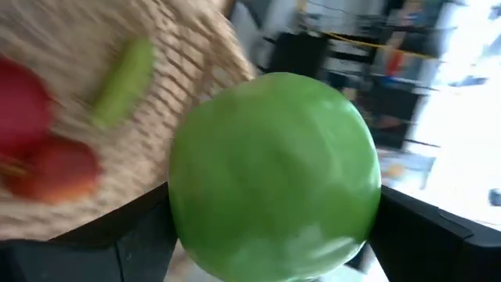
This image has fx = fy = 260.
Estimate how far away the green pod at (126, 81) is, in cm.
32.2
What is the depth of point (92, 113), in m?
0.297
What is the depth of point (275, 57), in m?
2.469
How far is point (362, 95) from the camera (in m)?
3.276
